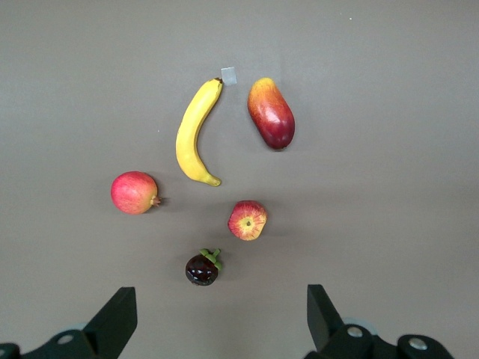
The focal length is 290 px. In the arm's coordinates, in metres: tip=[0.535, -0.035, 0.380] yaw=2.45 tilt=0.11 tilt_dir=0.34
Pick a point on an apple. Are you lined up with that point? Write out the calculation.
Apple: at (247, 221)
Going straight down, the gripper lands at: (247, 179)
Offset right in the picture ~ 0.001 m
Offset up in the picture ~ -0.062 m
Picture right, in the arm's axes = (cos(yaw), sin(yaw)) = (cos(2.45), sin(2.45)) = (-0.770, 0.638)
Picture up, in the arm's axes = (-sin(yaw), cos(yaw)) = (-0.638, -0.770)
Move = offset right * picture right + offset up * picture up = 0.001 * (-0.770, 0.638) + (-0.062) * (-0.638, -0.770) = (0.039, 0.048) m
New position = tip + move = (0.535, -0.035) + (0.039, 0.048) = (0.574, 0.013) m
Distance to move = sqrt(0.039**2 + 0.048**2) = 0.062 m
Lined up (within 0.02 m)? 0.062 >= 0.02, so no
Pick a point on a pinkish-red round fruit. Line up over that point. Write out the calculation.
Pinkish-red round fruit: at (133, 192)
Going straight down, the gripper lands at: (247, 179)
Offset right in the picture ~ -0.191 m
Offset up in the picture ~ -0.010 m
Picture right, in the arm's axes = (cos(yaw), sin(yaw)) = (cos(2.45), sin(2.45)) = (-0.770, 0.638)
Picture up, in the arm's axes = (-sin(yaw), cos(yaw)) = (-0.638, -0.770)
Move = offset right * picture right + offset up * picture up = -0.191 * (-0.770, 0.638) + (-0.010) * (-0.638, -0.770) = (0.153, -0.114) m
New position = tip + move = (0.535, -0.035) + (0.153, -0.114) = (0.688, -0.149) m
Distance to move = sqrt(0.153**2 + (-0.114)**2) = 0.191 m
Lined up before the move (within 0.02 m)? 0.191 >= 0.02, so no
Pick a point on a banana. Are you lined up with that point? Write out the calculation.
Banana: at (205, 99)
Going straight down, the gripper lands at: (247, 179)
Offset right in the picture ~ -0.070 m
Offset up in the picture ~ 0.144 m
Picture right, in the arm's axes = (cos(yaw), sin(yaw)) = (cos(2.45), sin(2.45)) = (-0.770, 0.638)
Picture up, in the arm's axes = (-sin(yaw), cos(yaw)) = (-0.638, -0.770)
Move = offset right * picture right + offset up * picture up = -0.070 * (-0.770, 0.638) + 0.144 * (-0.638, -0.770) = (-0.038, -0.156) m
New position = tip + move = (0.535, -0.035) + (-0.038, -0.156) = (0.497, -0.191) m
Distance to move = sqrt((-0.038)**2 + (-0.156)**2) = 0.161 m
Lined up (within 0.02 m)? 0.161 >= 0.02, so no
